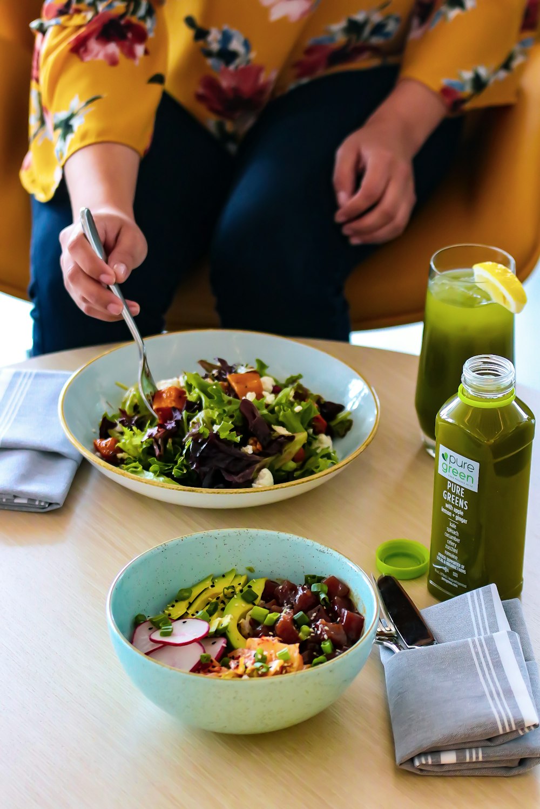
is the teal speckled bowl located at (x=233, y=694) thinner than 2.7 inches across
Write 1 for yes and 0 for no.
0
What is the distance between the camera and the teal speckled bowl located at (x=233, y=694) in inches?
30.5 inches.
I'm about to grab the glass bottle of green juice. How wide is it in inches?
It's about 2.5 inches across.
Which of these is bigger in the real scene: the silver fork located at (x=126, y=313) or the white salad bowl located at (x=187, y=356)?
The white salad bowl is the bigger object.
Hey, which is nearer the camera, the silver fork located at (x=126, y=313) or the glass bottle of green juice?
The glass bottle of green juice is nearer the lens.
